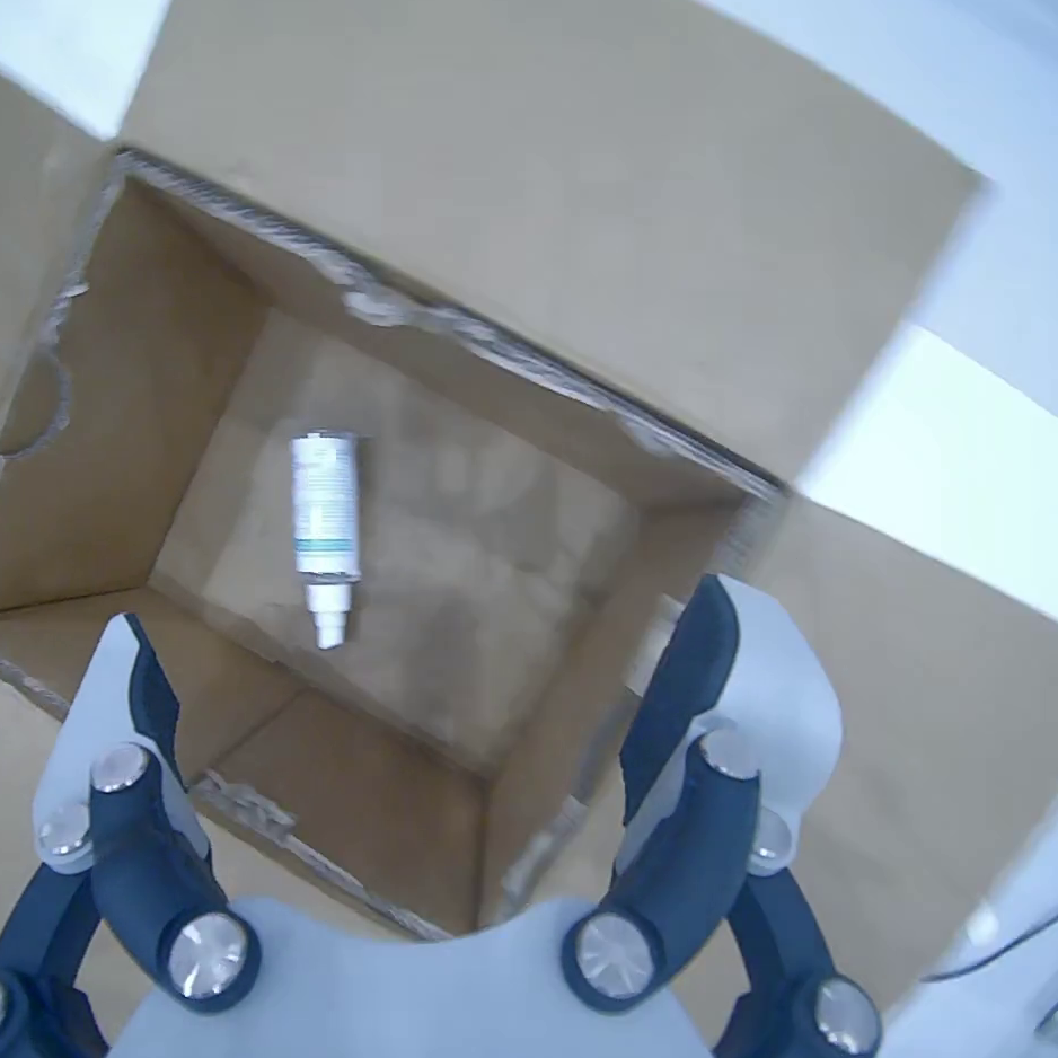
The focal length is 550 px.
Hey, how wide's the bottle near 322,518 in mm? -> Roughly 41 mm.
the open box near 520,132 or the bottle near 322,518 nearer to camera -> The open box.
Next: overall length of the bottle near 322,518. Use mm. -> Roughly 138 mm.
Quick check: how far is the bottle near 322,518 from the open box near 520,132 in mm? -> Roughly 222 mm.
